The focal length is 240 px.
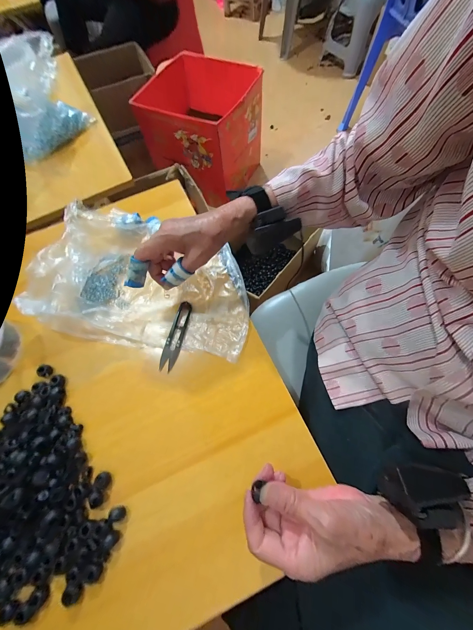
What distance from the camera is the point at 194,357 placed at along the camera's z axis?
33.6 cm

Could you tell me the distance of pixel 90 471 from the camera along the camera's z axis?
11.47 inches

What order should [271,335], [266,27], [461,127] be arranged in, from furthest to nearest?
[266,27] → [271,335] → [461,127]

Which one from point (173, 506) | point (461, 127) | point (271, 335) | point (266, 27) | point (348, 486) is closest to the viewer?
point (461, 127)

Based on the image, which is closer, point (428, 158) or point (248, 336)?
point (428, 158)

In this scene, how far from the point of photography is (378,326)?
0.283 meters

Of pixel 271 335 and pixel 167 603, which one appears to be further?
pixel 271 335

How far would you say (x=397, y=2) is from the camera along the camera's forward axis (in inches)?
31.45

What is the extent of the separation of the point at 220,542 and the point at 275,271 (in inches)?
29.18

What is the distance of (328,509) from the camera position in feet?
0.656

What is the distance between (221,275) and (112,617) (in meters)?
0.405

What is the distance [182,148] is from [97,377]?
885 mm

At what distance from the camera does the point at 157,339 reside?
34.9cm

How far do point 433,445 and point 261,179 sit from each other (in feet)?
3.909

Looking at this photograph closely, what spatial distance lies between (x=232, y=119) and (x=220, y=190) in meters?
0.238

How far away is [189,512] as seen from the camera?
275 millimetres

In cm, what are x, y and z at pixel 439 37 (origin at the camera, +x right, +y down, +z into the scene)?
(12.3, -16.9, 14.6)

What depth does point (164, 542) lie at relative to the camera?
0.870ft

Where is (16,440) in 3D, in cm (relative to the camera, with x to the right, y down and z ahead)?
(-26.9, 15.4, 29.4)

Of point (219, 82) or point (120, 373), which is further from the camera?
point (219, 82)

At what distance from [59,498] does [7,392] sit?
6.46 inches

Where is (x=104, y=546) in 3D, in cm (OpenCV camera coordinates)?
(-14.3, 25.2, 26.0)

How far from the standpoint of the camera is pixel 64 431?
30.0 centimetres
